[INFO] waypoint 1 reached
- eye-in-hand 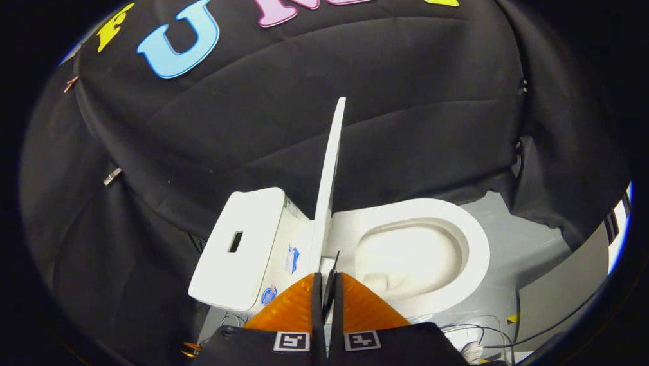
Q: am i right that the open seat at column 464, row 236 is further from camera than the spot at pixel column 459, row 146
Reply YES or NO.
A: NO.
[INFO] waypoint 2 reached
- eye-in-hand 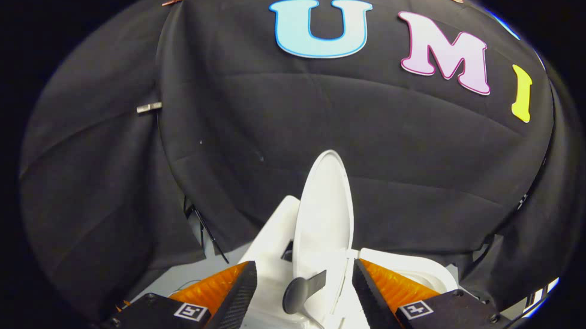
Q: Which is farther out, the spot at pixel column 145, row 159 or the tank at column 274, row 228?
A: The spot at pixel column 145, row 159.
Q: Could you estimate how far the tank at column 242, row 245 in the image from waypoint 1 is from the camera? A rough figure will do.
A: Approx. 44 centimeters.
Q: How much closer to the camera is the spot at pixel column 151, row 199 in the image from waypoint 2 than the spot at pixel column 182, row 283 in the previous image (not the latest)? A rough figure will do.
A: 13 centimeters.
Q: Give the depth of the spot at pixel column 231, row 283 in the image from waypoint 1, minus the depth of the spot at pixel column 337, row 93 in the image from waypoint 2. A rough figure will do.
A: -25 centimeters.
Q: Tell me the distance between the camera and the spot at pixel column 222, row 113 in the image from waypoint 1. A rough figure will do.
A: Approx. 63 centimeters.
